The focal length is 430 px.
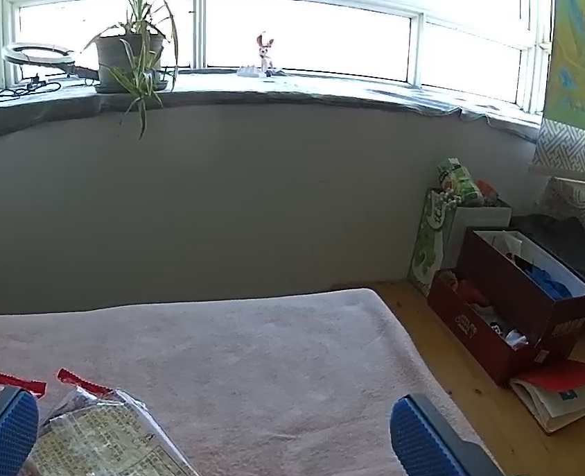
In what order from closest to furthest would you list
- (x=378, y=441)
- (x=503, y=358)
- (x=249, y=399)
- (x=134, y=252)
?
1. (x=378, y=441)
2. (x=249, y=399)
3. (x=503, y=358)
4. (x=134, y=252)

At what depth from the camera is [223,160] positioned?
0.82 metres

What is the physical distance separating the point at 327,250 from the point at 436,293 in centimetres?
27.7

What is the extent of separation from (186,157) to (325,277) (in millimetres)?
426

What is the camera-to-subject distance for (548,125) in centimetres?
97.6

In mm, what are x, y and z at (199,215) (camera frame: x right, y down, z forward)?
(-186, -46, 844)

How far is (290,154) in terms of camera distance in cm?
85.6

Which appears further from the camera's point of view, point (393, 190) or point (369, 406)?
point (393, 190)

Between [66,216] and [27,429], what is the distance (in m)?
0.77

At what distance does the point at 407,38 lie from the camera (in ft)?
5.35

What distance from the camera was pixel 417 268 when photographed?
104.2 centimetres

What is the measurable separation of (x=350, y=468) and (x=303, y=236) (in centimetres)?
68.0

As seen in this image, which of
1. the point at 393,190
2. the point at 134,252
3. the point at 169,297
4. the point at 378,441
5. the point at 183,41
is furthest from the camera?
the point at 183,41

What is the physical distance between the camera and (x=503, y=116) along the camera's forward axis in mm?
1041

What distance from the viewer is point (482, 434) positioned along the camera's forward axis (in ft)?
2.02

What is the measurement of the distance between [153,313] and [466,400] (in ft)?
1.91

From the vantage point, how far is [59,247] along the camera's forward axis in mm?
771

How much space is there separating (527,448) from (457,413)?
43.3 cm

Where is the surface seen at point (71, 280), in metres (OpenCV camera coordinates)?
(-0.460, 0.085, 0.805)

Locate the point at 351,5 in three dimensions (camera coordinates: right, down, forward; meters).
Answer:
(0.265, -0.905, 1.498)

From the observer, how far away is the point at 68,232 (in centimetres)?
76.6

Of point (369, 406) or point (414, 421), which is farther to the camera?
point (369, 406)
